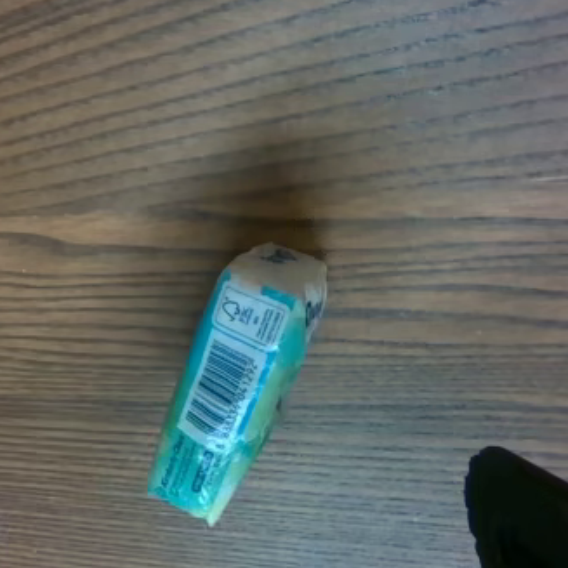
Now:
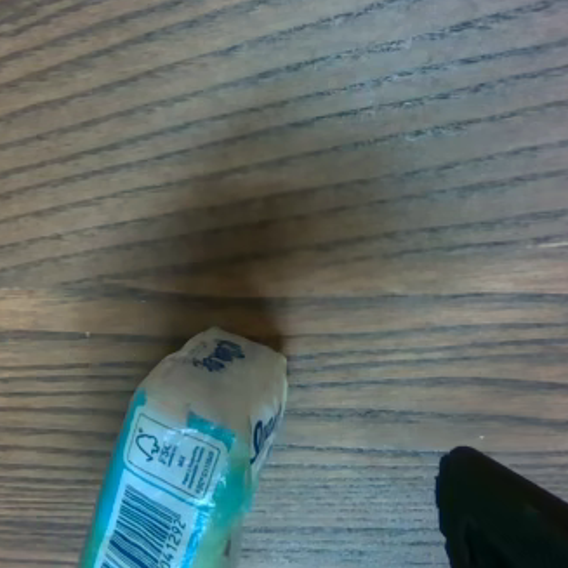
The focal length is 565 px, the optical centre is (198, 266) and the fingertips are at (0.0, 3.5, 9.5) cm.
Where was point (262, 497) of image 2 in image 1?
[302, 378]
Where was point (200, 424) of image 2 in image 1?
[271, 293]
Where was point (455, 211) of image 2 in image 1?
[466, 151]
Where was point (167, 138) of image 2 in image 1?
[236, 89]
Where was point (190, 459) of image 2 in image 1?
[262, 318]
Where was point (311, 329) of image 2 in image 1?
[346, 244]
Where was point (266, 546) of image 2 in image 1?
[303, 419]
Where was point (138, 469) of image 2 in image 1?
[223, 327]
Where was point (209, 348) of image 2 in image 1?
[270, 251]
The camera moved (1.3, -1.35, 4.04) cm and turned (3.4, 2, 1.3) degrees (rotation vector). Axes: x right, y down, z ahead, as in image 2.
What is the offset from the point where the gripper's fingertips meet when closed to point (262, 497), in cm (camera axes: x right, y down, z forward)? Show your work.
Match in image 1: (302, 378)
Lens distortion: small
Corrected for the turn = (302, 378) rotated by (-3.4, -2, -1.3) degrees = (286, 410)
Disparity in y = 410 - 497 = -87 px
Pixels from centre = 410 - 266 = 144 px
Depth = (focal length * move down - pixels from centre * move ahead) / disparity = (565 * (-1.35) - 144 * 4.04) / (-87) = (-762.75 - 581.76) / (-87) = -1344.51 / (-87) = 15.5 cm
Right of the camera = (x - centre x) * depth / focal length = (262 - 198) * 15.5 / 565 = 1.8 cm
Down from the camera = (y - centre y) * depth / focal length = (497 - 266) * 15.5 / 565 = 6.3 cm
Offset = (right, down, depth) - fingertips = (1.8, 6.3, 15.5) - (0.0, 3.5, 9.5) = (1.8, 2.8, 6.0) cm
Would closing now pinch that exact spot? no
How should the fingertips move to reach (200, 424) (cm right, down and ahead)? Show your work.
Match in image 1: (271, 293)
Lens distortion: small
Corrected for the turn = (271, 293) rotated by (-3.4, -2, -1.3) degrees = (252, 325)
Disparity in y = 325 - 424 = -99 px
Pixels from centre = 325 - 266 = 59 px
Depth = (focal length * move down - pixels from centre * move ahead) / disparity = (565 * (-1.35) - 59 * 4.04) / (-99) = (-762.75 - 238.36) / (-99) = -1001.11 / (-99) = 10.1 cm
Right of the camera = (x - centre x) * depth / focal length = (200 - 198) * 10.1 / 565 = 0.0 cm
Down from the camera = (y - centre y) * depth / focal length = (424 - 266) * 10.1 / 565 = 2.8 cm
Offset = (right, down, depth) - fingertips = (0.0, 2.8, 10.1) - (0.0, 3.5, 9.5) = (0.0, -0.7, 0.6) cm
Would closing now pinch that exact spot? maybe
